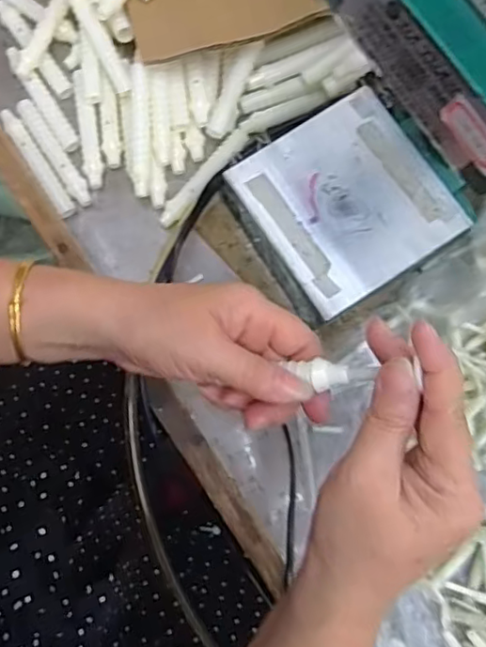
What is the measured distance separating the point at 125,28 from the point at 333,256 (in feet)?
0.739

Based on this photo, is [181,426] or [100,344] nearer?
[100,344]

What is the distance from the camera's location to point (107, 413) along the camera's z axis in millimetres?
507

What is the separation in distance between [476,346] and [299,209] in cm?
16.1

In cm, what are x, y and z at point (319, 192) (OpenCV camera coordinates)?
(5.1, -9.0, 40.2)

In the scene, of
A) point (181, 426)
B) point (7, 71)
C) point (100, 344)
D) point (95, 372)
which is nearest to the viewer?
point (100, 344)

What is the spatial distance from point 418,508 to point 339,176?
22.7 cm

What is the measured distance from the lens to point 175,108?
0.423 m

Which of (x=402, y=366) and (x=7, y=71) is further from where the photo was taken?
(x=7, y=71)

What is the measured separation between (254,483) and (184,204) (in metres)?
0.203

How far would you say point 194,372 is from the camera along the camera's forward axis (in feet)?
0.952

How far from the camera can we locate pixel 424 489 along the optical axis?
0.266m

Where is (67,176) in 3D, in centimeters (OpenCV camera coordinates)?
(-13.0, -10.9, 42.2)

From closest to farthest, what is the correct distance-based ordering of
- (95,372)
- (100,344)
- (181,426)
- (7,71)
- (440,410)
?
(440,410) < (100,344) < (181,426) < (7,71) < (95,372)

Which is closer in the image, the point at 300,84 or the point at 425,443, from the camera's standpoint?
the point at 425,443

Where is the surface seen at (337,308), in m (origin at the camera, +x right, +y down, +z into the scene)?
(0.060, -0.011, 0.394)

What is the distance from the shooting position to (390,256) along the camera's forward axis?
15.74 inches

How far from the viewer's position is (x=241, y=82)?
1.421 feet

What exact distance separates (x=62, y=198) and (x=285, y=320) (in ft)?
0.695

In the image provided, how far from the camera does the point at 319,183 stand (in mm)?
402

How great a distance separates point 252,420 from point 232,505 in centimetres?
10.7

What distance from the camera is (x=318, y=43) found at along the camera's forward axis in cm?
43.2

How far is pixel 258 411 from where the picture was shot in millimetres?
311
